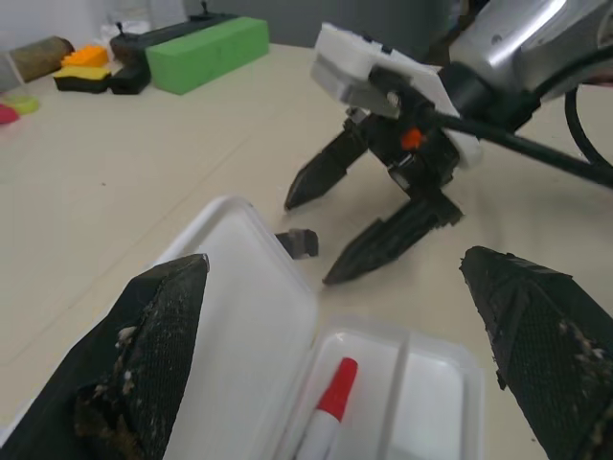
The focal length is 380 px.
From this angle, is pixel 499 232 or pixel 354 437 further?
pixel 499 232

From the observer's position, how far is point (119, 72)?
20.26 inches

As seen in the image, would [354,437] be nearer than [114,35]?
Yes

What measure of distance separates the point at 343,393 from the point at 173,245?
0.355 feet

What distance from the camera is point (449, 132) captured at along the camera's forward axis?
19.3 cm

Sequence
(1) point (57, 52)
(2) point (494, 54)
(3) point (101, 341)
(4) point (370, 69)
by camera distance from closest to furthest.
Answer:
(3) point (101, 341) → (4) point (370, 69) → (2) point (494, 54) → (1) point (57, 52)

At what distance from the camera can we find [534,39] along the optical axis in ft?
0.644

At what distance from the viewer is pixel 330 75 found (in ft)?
0.564

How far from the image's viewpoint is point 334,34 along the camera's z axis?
16.6cm

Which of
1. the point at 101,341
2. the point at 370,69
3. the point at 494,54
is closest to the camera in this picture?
the point at 101,341

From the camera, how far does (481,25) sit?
0.693 ft

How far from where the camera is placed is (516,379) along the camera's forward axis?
0.077 meters

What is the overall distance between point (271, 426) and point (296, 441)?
0.043ft

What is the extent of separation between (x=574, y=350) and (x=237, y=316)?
0.135 metres

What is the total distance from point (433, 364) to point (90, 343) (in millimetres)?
184

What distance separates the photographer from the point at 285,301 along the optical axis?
20.2 cm

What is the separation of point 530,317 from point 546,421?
0.018 metres

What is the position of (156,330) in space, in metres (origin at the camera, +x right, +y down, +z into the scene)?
(-0.027, 0.018, 0.068)

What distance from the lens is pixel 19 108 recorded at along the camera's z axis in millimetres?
472

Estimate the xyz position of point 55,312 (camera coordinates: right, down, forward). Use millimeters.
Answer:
(-162, 52, 243)

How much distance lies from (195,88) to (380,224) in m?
0.410

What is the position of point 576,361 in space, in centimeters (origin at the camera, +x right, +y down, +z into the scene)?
(4.4, 2.1, 6.1)

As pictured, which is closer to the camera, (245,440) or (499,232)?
(245,440)
